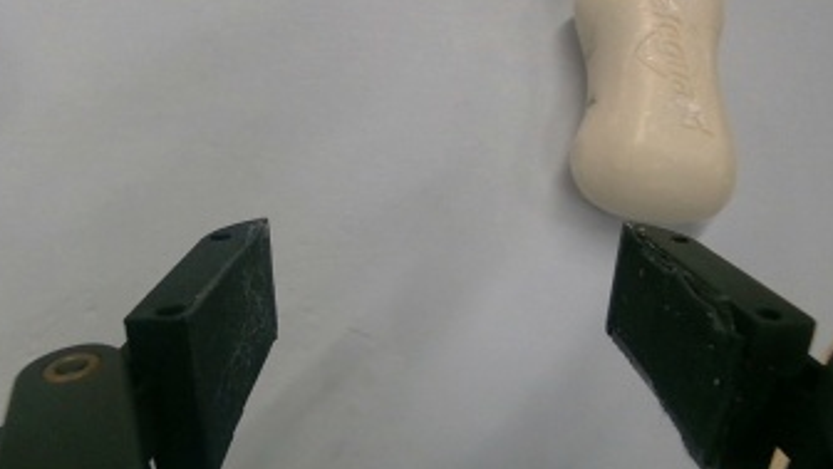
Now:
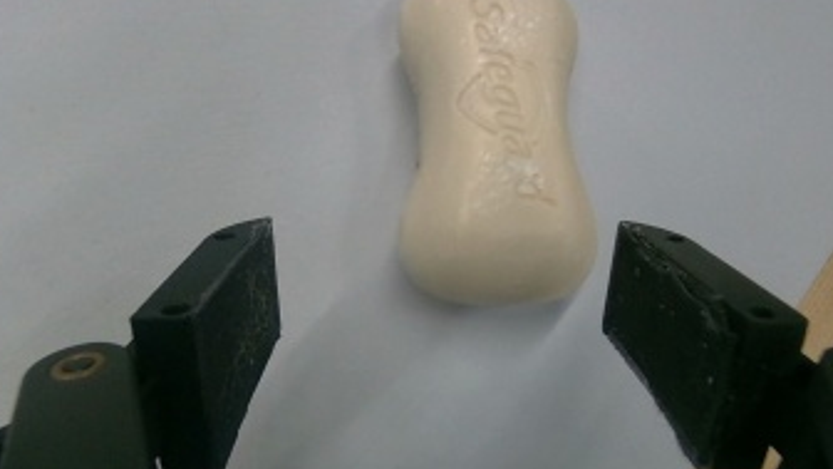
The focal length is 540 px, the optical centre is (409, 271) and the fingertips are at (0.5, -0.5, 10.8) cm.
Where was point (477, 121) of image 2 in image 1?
[651, 66]
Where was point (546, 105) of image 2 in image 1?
[705, 60]
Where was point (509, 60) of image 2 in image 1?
[677, 23]
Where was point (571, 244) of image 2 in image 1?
[722, 170]
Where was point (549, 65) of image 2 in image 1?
[707, 31]
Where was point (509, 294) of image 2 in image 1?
[666, 206]
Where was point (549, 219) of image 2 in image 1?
[707, 146]
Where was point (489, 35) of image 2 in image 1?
[661, 3]
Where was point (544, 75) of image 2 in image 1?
[703, 38]
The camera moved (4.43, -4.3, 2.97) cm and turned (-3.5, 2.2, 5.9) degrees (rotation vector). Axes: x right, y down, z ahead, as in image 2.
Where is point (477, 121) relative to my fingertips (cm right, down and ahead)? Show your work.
Match in image 1: (651, 66)
Lens distortion: small
Corrected for the turn = (651, 66) rotated by (3.5, -2.2, -5.9) degrees = (608, 8)
Shift in x = 608 − 477 = 131 px
Pixels from centre = 608 − 409 = 199 px
Depth = (focal length × move right − pixels from centre × move ahead) ÷ shift = (540 × 4.43 − 199 × 2.97) ÷ 131 = (2392.2 − 591.03) ÷ 131 = 1801.17 ÷ 131 = 13.7 cm
Right of the camera = (x − centre x) × depth ÷ focal length = (477 − 409) × 13.7 ÷ 540 = 1.7 cm
Down from the camera = (y − centre y) × depth ÷ focal length = (121 − 271) × 13.7 ÷ 540 = -3.8 cm
Offset = (right, down, depth) − fingertips = (1.7, -3.8, 13.7) − (0.5, -0.5, 10.8) = (1.2, -3.3, 2.9) cm
Between the fingers? no
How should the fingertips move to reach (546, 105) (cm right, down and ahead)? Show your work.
Match in image 1: (705, 60)
Lens distortion: small
Corrected for the turn = (705, 60) rotated by (3.5, -2.2, -5.9) degrees = (661, -3)
Shift in x = 661 − 546 = 115 px
Pixels from centre = 661 − 409 = 252 px
Depth = (focal length × move right − pixels from centre × move ahead) ÷ shift = (540 × 4.43 − 252 × 2.97) ÷ 115 = (2392.2 − 748.44) ÷ 115 = 1643.76 ÷ 115 = 14.3 cm
Right of the camera = (x − centre x) × depth ÷ focal length = (546 − 409) × 14.3 ÷ 540 = 3.6 cm
Down from the camera = (y − centre y) × depth ÷ focal length = (105 − 271) × 14.3 ÷ 540 = -4.4 cm
Offset = (right, down, depth) − fingertips = (3.6, -4.4, 14.3) − (0.5, -0.5, 10.8) = (3.1, -3.9, 3.5) cm
Between the fingers? no
